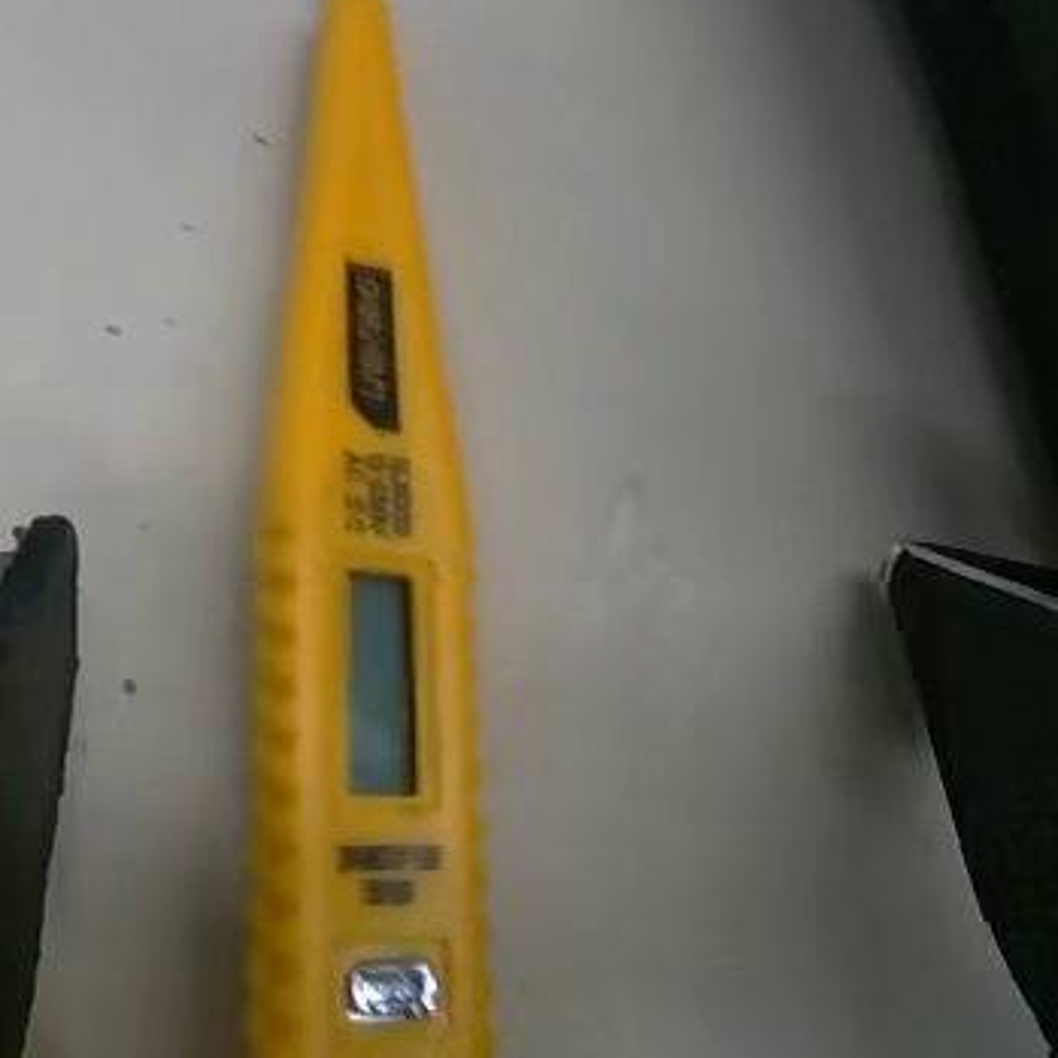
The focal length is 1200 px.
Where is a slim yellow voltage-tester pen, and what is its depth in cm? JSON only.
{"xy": [368, 686], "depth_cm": 9.0}
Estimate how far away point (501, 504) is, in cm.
10.5
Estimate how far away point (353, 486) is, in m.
0.094
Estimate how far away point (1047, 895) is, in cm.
7.9
